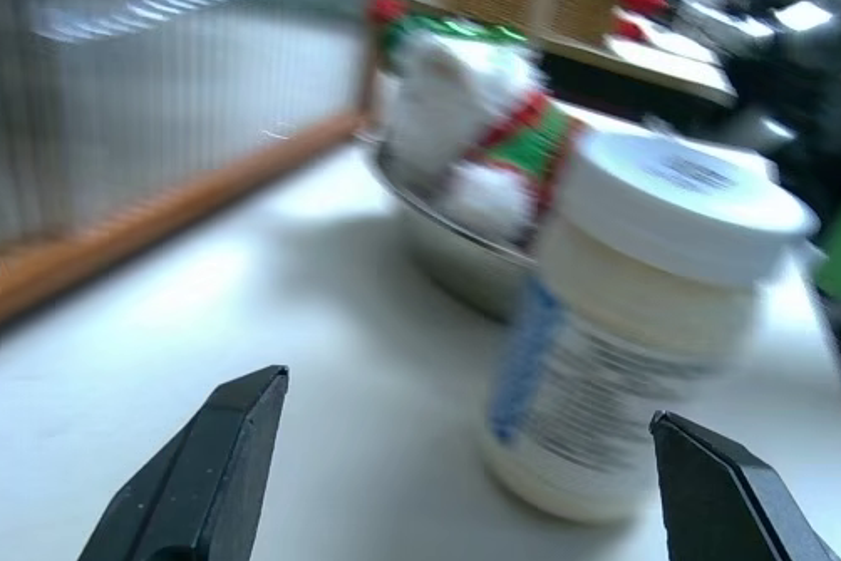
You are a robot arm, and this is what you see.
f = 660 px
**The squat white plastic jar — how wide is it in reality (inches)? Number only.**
2.4

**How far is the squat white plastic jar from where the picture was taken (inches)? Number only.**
7.0

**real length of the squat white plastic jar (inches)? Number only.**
5.1

